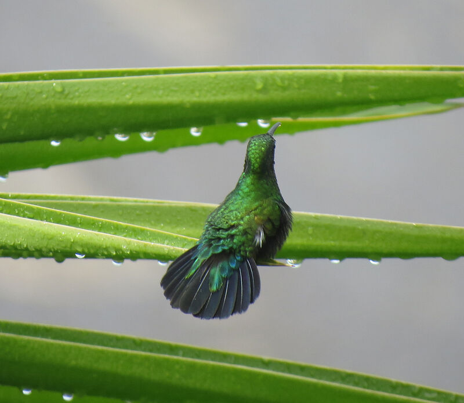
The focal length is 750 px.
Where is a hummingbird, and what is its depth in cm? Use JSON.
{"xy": [234, 241], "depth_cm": 36.9}
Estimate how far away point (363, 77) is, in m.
0.274
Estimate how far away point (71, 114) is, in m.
0.272
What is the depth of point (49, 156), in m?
0.307
